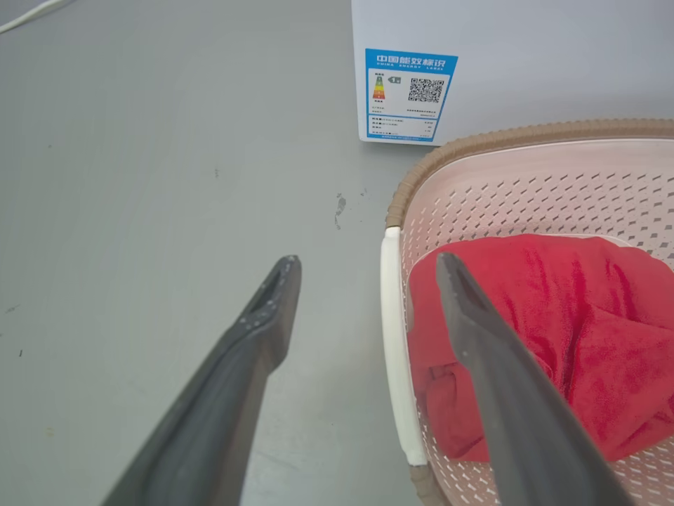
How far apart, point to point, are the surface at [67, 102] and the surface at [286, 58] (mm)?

353

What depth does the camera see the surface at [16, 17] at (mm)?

654

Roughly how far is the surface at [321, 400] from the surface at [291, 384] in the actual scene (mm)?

37

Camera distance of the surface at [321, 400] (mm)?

369

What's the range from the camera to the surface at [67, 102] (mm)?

566

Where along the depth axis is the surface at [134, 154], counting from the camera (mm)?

513

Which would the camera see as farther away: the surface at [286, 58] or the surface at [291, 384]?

surface at [286, 58]

